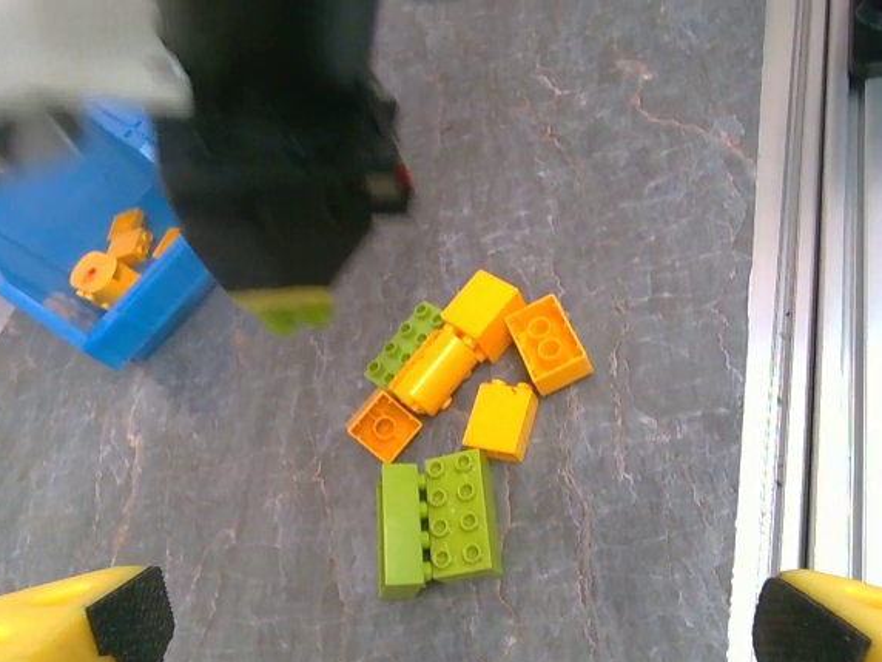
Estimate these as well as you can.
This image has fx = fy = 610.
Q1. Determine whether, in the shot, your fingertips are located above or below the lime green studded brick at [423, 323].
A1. below

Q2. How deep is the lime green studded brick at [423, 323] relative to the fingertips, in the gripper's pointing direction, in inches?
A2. 12 inches

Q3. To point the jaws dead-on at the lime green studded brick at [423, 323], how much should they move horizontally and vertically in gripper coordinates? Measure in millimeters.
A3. left by 26 millimeters, down by 71 millimeters

